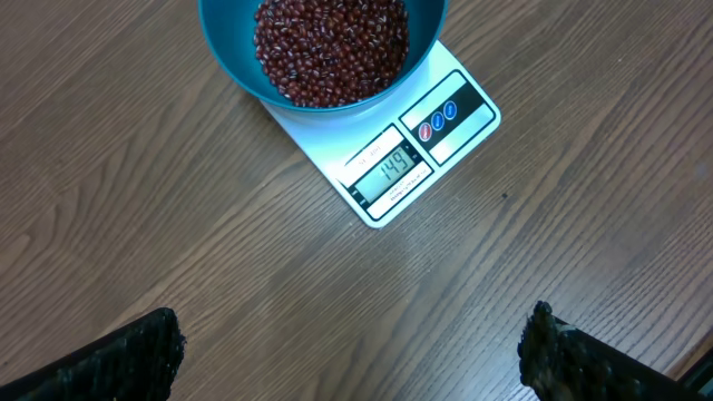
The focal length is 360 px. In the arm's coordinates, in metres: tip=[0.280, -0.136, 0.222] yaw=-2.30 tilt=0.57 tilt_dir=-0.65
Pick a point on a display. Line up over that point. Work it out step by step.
Display: pixel (394, 166)
Going straight down, the gripper lands at: (369, 267)
Offset right in the image ≈ 0.021 m
Offset up in the image ≈ 0.087 m
Image right, in the arm's axes = (cos(yaw), sin(yaw)) = (cos(-2.30), sin(-2.30)) = (-0.666, -0.746)
Image up, in the arm's axes = (-sin(yaw), cos(yaw)) = (0.746, -0.666)
Move = offset right × image right + offset up × image up = 0.021 × (-0.666, -0.746) + 0.087 × (0.746, -0.666) = (0.051, -0.074) m
New position = tip + move = (0.280, -0.136) + (0.051, -0.074) = (0.331, -0.210) m
Distance to move = √(0.051² + (-0.074)²) = 0.090 m
Lined up to begin with (within 0.02 m)? 0.090 ≥ 0.02, so no
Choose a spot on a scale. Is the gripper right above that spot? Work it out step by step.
Scale: pixel (382, 146)
Going straight down, the gripper lands at: (369, 267)
Offset right in the image ≈ 0.012 m
Offset up in the image ≈ 0.104 m
Image right, in the arm's axes = (cos(yaw), sin(yaw)) = (cos(-2.30), sin(-2.30)) = (-0.666, -0.746)
Image up, in the arm's axes = (-sin(yaw), cos(yaw)) = (0.746, -0.666)
Move = offset right × image right + offset up × image up = 0.012 × (-0.666, -0.746) + 0.104 × (0.746, -0.666) = (0.070, -0.078) m
New position = tip + move = (0.280, -0.136) + (0.070, -0.078) = (0.350, -0.214) m
Distance to move = √(0.070² + (-0.078)²) = 0.105 m
Lined up (within 0.02 m)? 0.105 ≥ 0.02, so no
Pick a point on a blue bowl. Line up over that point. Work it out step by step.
Blue bowl: pixel (228, 22)
Going straight down, the gripper lands at: (369, 267)
Offset right in the image ≈ -0.104 m
Offset up in the image ≈ 0.184 m
Image right, in the arm's axes = (cos(yaw), sin(yaw)) = (cos(-2.30), sin(-2.30)) = (-0.666, -0.746)
Image up, in the arm's axes = (-sin(yaw), cos(yaw)) = (0.746, -0.666)
Move = offset right × image right + offset up × image up = -0.104 × (-0.666, -0.746) + 0.184 × (0.746, -0.666) = (0.207, -0.045) m
New position = tip + move = (0.280, -0.136) + (0.207, -0.045) = (0.487, -0.181) m
Distance to move = √(0.207² + (-0.045)²) = 0.212 m
Lined up to begin with (within 0.02 m)? 0.212 ≥ 0.02, so no
